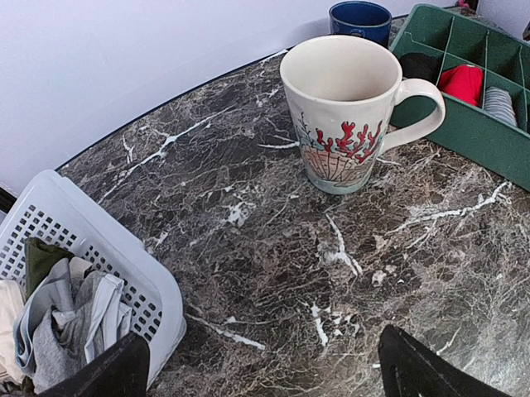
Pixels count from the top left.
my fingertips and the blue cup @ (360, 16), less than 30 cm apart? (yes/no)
no
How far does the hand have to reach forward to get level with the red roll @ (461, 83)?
22.7 cm
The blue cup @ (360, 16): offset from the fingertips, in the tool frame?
right by 15.1 cm; up by 19.8 cm; forward by 37.1 cm
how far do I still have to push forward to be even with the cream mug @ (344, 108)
12.0 cm
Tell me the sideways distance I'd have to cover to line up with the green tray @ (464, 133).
right by 22.2 cm
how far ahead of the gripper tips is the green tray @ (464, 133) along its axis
19.6 cm
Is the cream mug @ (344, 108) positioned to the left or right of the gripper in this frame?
right
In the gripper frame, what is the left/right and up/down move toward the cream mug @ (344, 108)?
right by 5.3 cm; up by 7.1 cm
